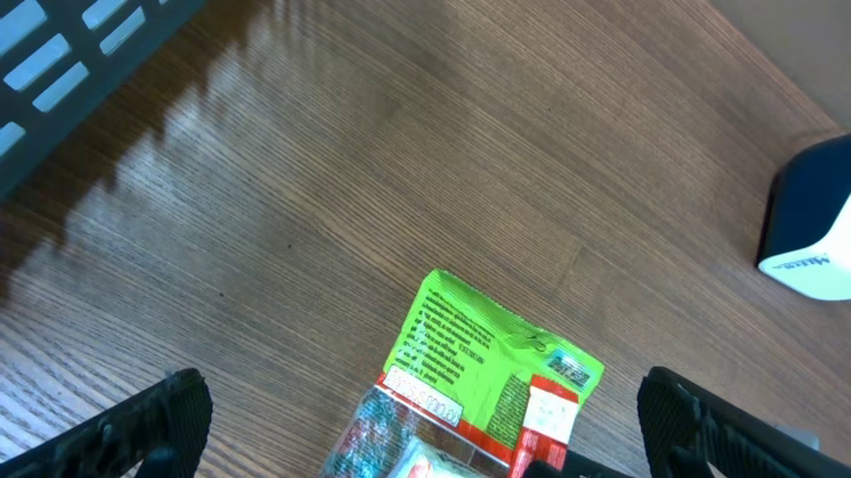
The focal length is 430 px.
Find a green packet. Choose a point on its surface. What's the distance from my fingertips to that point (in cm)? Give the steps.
Where the fingertips would meet: pixel (422, 392), depth ≈ 9.5 cm
Green packet: pixel (471, 352), depth ≈ 25.3 cm
Ahead = object depth − fingertip depth = 25.3 − 9.5 = 15.8 cm
Right of the fingertips ≈ 2.7 cm
Down from the fingertips ≈ 3.2 cm
Total distance = √(ahead² + right² + down²) = √(15.8² + 2.7² + 3.2²) = 16.3 cm
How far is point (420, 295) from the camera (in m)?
0.25
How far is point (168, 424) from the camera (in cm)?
8.1
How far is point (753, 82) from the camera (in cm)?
39.8
